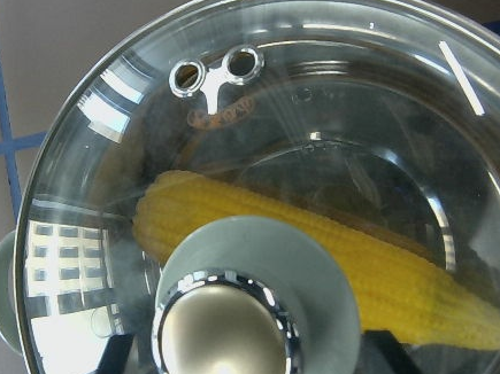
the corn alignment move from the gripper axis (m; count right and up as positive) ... (0.064, 0.002)
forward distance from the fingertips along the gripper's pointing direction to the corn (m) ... 0.043
